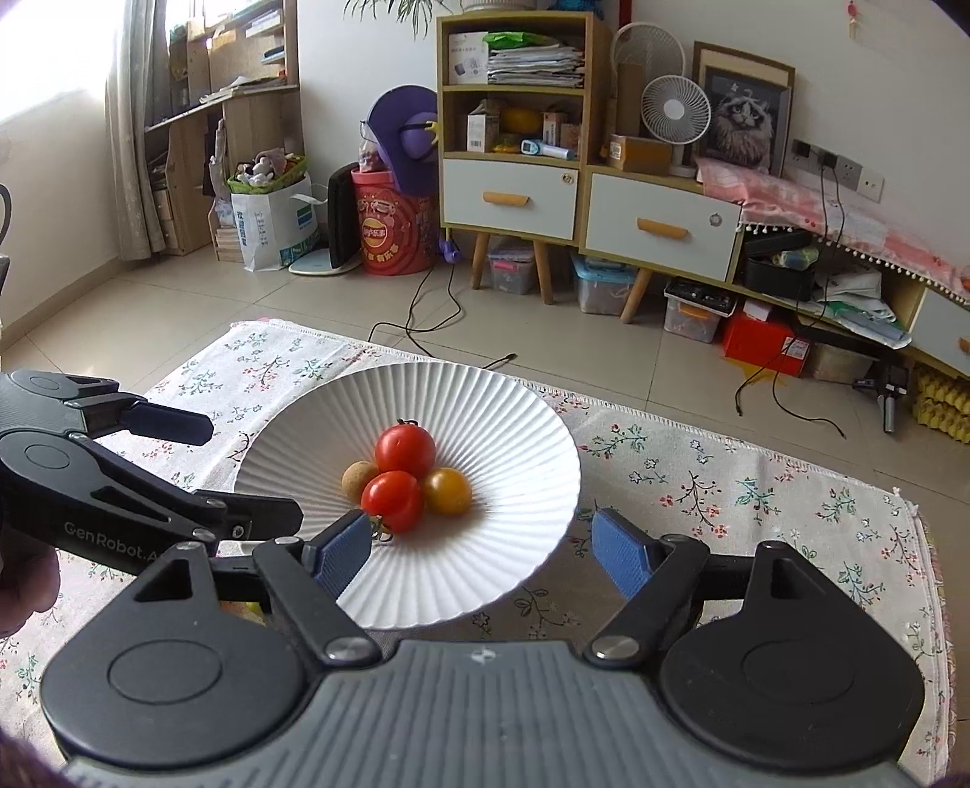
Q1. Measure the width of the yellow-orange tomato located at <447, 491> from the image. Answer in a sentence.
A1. It measures about 0.028 meters.

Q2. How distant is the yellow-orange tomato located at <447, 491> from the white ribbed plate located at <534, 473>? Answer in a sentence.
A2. It's about 0.052 meters.

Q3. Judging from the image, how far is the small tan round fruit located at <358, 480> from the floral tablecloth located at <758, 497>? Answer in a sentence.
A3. My estimate is 0.277 meters.

